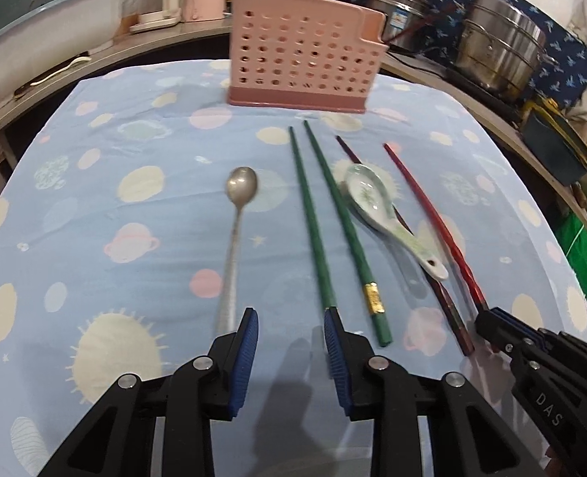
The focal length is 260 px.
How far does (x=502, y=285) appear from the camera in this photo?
0.173 meters

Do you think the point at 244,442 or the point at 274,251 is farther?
the point at 274,251

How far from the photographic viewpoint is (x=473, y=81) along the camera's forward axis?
1.752ft

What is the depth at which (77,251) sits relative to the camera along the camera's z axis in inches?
5.69

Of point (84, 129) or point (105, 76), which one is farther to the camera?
point (105, 76)

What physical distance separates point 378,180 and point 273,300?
13.5 centimetres

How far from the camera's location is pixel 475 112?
17.25 inches

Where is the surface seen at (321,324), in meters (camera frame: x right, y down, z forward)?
(0.017, 0.050, 0.145)

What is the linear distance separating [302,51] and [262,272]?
0.242 m

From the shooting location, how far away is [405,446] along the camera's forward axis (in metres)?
0.040

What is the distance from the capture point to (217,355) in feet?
0.261

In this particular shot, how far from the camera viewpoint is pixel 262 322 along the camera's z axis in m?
0.141

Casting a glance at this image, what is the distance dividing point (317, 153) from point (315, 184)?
4.4 cm

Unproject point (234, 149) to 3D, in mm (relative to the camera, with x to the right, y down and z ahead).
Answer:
(-55, -84, 230)

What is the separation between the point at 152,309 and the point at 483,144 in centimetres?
47.3

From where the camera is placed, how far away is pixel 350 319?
148mm

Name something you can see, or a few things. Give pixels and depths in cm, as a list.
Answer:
- bright red chopstick (434,222): 20.7 cm
- pink perforated utensil holder (305,60): 24.4 cm
- metal spoon (234,230): 17.6 cm
- ceramic spoon (382,213): 19.8 cm
